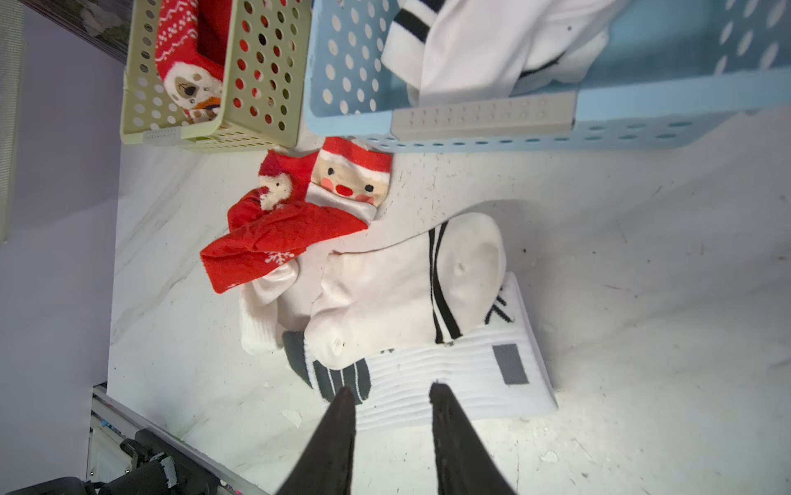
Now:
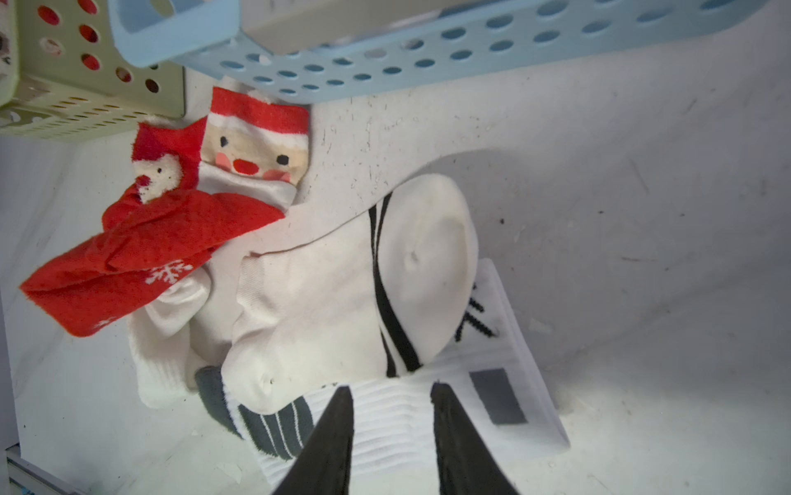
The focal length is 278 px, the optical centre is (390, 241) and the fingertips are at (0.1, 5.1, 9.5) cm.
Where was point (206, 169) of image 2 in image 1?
[314, 188]
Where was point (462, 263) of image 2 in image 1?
[494, 273]
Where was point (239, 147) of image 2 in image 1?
[342, 176]
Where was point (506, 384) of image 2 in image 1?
[517, 355]
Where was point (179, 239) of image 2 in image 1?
[300, 234]
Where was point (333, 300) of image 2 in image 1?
[396, 291]
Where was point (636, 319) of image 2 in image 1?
[613, 329]
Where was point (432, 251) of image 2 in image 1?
[474, 264]
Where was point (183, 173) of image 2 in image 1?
[293, 188]
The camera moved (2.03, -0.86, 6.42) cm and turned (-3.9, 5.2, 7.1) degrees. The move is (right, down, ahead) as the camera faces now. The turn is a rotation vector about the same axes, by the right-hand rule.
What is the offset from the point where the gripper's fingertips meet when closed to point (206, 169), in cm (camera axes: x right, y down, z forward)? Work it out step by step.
In image 1: (314, 188)
Lens distortion: small
Corrected for the turn = (314, 188) rotated by (3.9, -5.2, -7.1) degrees = (277, 178)
Disparity in x = 277 − 206 = 71 px
Pixels from centre = 277 − 390 = -113 px
Depth = (focal length × move right − pixels from centre × move ahead) / disparity = (278 × 2.03 − (-113) × 6.42) / 71 = (564.34 − (-725.46)) / 71 = 1289.8 / 71 = 18.2 cm
Right of the camera ≈ -12.1 cm
Down from the camera ≈ -4.4 cm
From the fingertips = (right, down, depth) − fingertips = (-12.1, -4.4, 18.2) − (0.1, 5.1, 9.5) = (-12.2, -9.5, 8.7) cm
Between the fingers? no
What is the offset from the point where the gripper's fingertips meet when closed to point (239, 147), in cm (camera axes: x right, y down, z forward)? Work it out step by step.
In image 1: (342, 176)
Lens distortion: small
Corrected for the turn = (342, 176) rotated by (3.9, -5.2, -7.1) degrees = (305, 162)
Disparity in x = 305 − 239 = 66 px
Pixels from centre = 305 − 390 = -85 px
Depth = (focal length × move right − pixels from centre × move ahead) / disparity = (278 × 2.03 − (-85) × 6.42) / 66 = (564.34 − (-545.7)) / 66 = 1110.04 / 66 = 16.8 cm
Right of the camera ≈ -9.1 cm
Down from the camera ≈ -5.3 cm
From the fingertips = (right, down, depth) − fingertips = (-9.1, -5.3, 16.8) − (0.1, 5.1, 9.5) = (-9.2, -10.4, 7.3) cm
Between the fingers? no
